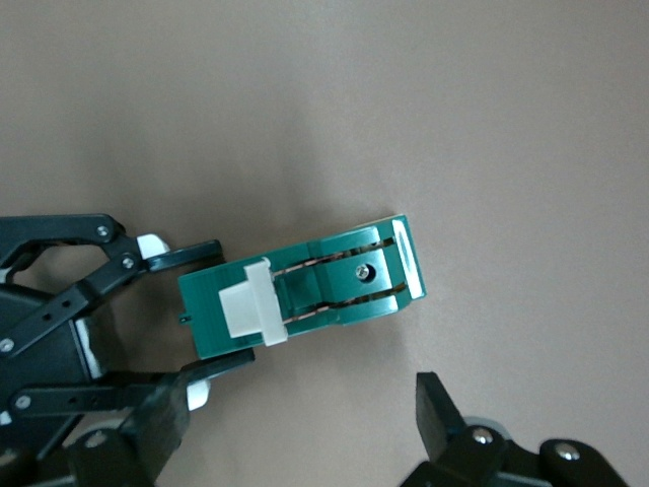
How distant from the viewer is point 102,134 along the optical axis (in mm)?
225

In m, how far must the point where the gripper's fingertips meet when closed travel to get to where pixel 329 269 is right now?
0.05

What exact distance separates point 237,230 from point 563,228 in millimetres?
187

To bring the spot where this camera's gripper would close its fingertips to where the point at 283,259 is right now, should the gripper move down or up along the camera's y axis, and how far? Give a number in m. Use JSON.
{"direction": "up", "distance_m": 0.053}

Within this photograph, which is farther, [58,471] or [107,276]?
[107,276]

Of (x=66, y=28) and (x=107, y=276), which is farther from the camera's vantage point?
(x=66, y=28)

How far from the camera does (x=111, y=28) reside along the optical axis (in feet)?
0.74

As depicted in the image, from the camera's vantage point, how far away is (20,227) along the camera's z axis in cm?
18.0

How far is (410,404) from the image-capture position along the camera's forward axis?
22.6 cm

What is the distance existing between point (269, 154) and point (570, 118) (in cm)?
17.5

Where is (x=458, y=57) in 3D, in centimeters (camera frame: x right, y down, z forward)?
(7.6, -10.8, 22.4)

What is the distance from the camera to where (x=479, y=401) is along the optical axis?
226 mm

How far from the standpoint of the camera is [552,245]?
225 mm

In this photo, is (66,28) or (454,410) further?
(66,28)

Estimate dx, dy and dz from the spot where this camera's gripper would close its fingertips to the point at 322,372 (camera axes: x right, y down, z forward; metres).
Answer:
(0.008, 0.014, 0.062)

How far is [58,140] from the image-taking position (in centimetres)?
22.6

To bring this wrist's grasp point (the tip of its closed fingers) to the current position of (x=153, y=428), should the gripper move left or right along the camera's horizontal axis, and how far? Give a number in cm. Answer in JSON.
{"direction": "left", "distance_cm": 4.4}

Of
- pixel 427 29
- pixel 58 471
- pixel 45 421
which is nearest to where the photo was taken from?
pixel 58 471

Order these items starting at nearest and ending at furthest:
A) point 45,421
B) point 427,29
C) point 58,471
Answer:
point 58,471 < point 45,421 < point 427,29

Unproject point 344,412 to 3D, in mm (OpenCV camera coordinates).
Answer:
(10, 97, 226)

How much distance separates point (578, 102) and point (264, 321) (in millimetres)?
214

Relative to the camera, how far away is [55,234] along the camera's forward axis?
18.4cm

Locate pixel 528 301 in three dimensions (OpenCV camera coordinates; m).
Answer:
(0.117, 0.033, 0.225)

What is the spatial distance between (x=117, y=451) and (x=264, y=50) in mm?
207

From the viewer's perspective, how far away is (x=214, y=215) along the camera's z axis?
0.23 m

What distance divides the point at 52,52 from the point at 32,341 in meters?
0.17

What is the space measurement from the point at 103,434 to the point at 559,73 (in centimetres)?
27.5
